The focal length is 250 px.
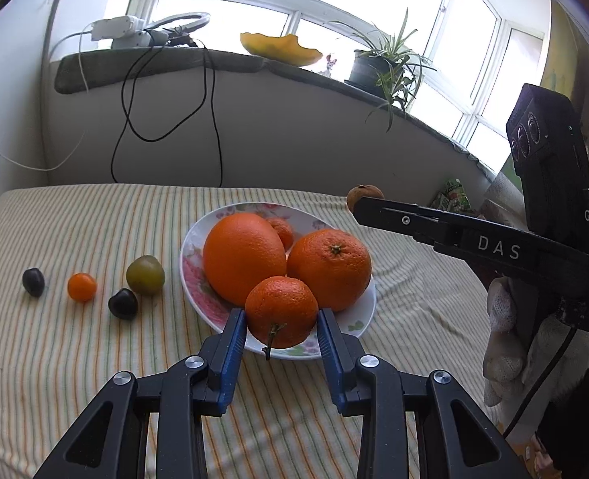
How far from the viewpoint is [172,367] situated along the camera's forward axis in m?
0.07

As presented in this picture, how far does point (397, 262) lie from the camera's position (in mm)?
325

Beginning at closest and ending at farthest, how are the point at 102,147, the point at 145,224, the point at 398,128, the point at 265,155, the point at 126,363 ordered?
1. the point at 126,363
2. the point at 145,224
3. the point at 102,147
4. the point at 265,155
5. the point at 398,128

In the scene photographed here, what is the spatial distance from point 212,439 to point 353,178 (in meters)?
0.64

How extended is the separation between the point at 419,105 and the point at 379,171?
3.887ft

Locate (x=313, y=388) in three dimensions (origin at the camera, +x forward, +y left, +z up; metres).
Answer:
(0.159, -0.016, -0.110)

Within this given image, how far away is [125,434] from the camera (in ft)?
0.12

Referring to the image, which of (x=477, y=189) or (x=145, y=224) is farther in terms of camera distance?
(x=477, y=189)

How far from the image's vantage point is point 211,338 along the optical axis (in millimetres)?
91

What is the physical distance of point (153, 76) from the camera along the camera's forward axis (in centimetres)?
31.3

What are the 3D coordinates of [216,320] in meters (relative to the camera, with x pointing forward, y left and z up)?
(0.151, 0.051, -0.053)

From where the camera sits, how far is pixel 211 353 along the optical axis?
8.1 cm

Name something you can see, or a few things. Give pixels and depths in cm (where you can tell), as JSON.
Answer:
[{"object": "floral plate", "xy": [196, 282], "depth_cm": 17.3}, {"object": "green plum", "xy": [145, 275], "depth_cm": 16.5}, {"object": "small tangerine", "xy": [282, 232]}, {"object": "kiwi", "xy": [365, 194], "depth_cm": 16.3}, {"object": "dark plum", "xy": [123, 304], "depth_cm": 14.6}, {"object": "striped cloth", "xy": [66, 346]}]

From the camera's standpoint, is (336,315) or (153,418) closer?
(153,418)

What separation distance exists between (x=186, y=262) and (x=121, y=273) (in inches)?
2.81

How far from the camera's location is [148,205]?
25.6 centimetres

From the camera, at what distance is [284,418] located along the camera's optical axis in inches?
5.31

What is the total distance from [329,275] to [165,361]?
136 mm
